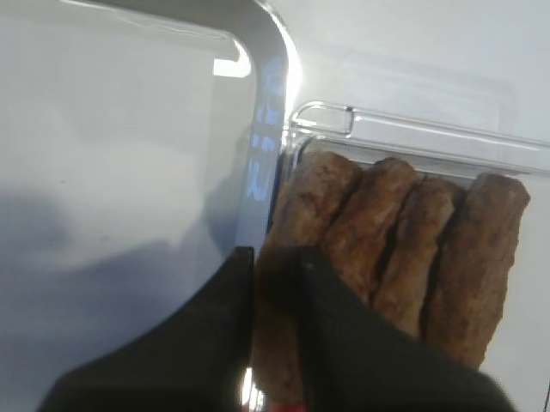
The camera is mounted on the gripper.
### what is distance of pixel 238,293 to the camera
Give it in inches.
3.5

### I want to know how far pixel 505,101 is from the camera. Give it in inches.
8.4

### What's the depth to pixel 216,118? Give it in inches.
7.0

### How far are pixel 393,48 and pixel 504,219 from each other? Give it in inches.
3.7

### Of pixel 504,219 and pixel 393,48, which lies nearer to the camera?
pixel 504,219

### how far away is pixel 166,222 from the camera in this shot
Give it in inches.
7.0

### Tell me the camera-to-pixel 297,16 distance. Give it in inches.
7.2

